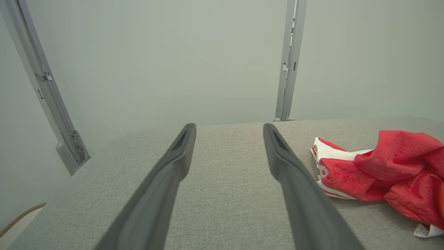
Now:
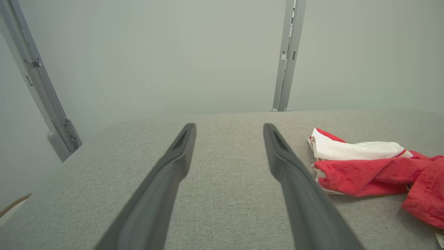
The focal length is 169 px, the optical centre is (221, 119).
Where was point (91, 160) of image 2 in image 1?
[102, 171]
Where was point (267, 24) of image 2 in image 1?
[268, 37]
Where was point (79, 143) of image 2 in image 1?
[86, 154]
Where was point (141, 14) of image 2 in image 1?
[148, 30]
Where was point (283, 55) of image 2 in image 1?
[284, 65]
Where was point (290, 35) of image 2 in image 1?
[290, 47]
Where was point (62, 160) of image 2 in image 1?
[71, 172]
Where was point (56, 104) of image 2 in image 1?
[64, 116]
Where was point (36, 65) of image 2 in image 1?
[47, 79]
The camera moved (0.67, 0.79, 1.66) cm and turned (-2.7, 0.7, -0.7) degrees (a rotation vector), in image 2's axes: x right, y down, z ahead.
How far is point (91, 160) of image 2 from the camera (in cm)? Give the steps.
Match in image 1: (102, 171)
Lens distortion: small
Without the rotation = (102, 171) rotated by (2.7, -0.7, 0.7) degrees = (100, 161)
Disparity in x = 100 - 91 = 9 px, too small to triangulate
Estimated depth ≈ 33.2 cm
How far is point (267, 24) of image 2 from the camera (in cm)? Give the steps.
Match in image 1: (268, 37)
Lens distortion: small
Without the rotation = (268, 37) rotated by (2.7, -0.7, 0.7) degrees = (268, 28)
Disparity in y = 28 - 24 = 4 px, too small to triangulate
Estimated depth ≈ 64.1 cm
